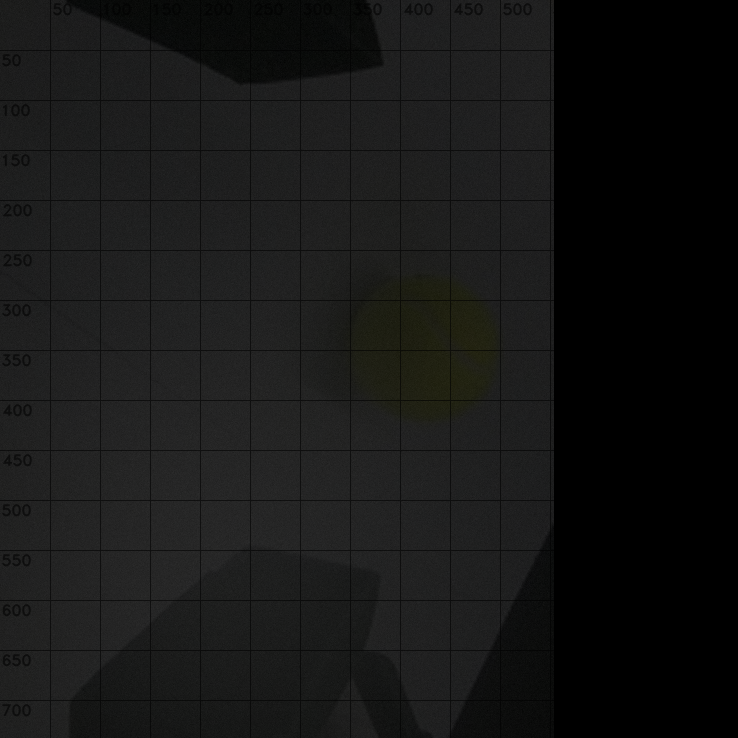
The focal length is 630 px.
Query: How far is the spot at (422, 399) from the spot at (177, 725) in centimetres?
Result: Approximately 20.6 centimeters
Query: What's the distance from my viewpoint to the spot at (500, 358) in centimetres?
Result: Approximately 39.2 centimeters
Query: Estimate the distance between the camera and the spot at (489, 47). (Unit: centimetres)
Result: Approximately 31.0 centimeters
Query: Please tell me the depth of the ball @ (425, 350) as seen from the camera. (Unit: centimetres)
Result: Approximately 26.1 centimeters
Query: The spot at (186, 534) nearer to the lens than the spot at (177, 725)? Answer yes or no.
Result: No
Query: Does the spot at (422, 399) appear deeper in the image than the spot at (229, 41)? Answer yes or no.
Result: Yes
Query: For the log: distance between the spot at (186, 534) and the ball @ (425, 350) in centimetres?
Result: Approximately 13.0 centimeters
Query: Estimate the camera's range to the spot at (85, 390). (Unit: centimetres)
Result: Approximately 23.4 centimeters
